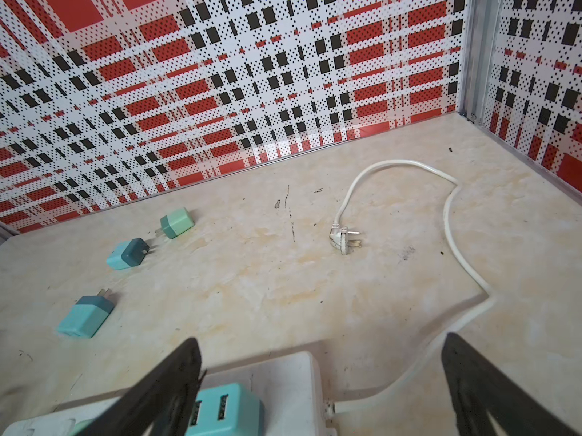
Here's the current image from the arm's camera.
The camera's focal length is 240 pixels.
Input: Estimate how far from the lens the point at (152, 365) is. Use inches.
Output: About 11.6 in from the camera.
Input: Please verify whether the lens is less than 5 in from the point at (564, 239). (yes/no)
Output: No.
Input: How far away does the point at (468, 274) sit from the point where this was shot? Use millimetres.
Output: Maybe 235 mm.
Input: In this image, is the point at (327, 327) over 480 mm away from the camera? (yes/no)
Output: No.
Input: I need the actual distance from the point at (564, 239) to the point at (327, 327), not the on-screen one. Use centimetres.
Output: Straight line: 26.1 cm.
